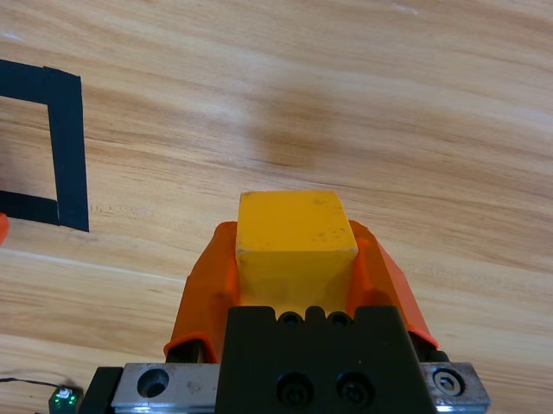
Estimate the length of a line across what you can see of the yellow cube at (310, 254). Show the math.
Real span ~ 4.2 cm
Edge pixels: (236, 254), (357, 254)
Span in pixels = 357 - 236 = 121 px
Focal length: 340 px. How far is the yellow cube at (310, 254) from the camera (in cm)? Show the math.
Depth = focal length * real span / span in pixels = 340 * 4.2 / 121 = 11.8 cm
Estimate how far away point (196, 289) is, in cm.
10.4
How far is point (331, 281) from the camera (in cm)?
12.6
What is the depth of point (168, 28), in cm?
17.2
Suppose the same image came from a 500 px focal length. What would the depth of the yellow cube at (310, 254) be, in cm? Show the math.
Depth = focal length * real span / span in pixels = 500 * 4.2 / 121 = 17.4 cm
